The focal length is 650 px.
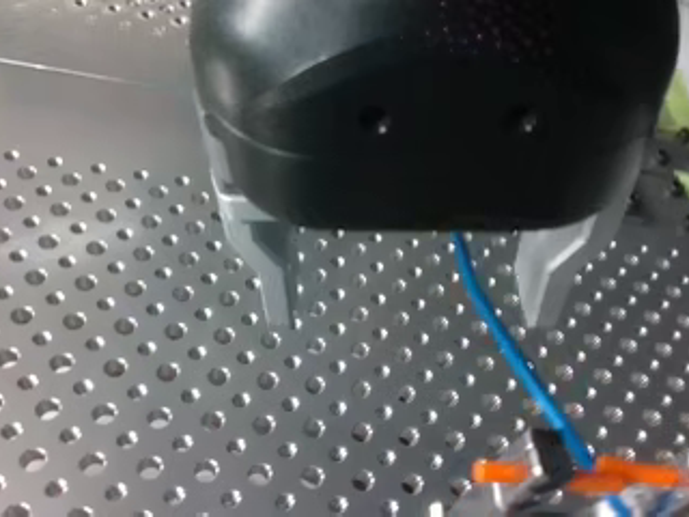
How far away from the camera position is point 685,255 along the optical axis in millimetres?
381

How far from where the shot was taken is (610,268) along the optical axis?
14.17 inches

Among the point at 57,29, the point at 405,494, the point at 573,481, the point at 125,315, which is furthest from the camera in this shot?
the point at 57,29

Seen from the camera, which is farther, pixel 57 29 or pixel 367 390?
pixel 57 29

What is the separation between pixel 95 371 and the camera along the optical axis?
261mm

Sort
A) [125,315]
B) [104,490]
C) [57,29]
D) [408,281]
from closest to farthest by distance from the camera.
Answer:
1. [104,490]
2. [125,315]
3. [408,281]
4. [57,29]

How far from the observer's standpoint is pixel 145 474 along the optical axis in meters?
0.241

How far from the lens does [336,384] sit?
27.8 centimetres

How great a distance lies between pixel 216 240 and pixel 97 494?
127 millimetres

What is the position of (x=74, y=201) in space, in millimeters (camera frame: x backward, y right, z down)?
(-313, -127, -27)

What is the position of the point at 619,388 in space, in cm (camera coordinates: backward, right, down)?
(-30.8, 13.1, 6.2)

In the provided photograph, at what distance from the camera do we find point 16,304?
27.2 centimetres

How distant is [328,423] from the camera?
0.266 metres

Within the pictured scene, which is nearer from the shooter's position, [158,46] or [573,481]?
[573,481]

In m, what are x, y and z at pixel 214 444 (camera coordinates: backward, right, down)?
(-0.251, -0.050, 0.072)

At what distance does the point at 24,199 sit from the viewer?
308 mm

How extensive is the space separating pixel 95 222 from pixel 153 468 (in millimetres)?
122

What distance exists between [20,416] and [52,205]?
0.106 meters

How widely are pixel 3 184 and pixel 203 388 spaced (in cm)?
14.2

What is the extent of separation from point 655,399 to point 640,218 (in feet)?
0.418

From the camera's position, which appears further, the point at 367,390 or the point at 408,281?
the point at 408,281

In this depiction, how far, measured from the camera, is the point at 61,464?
0.236 m

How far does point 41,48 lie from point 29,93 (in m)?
0.040
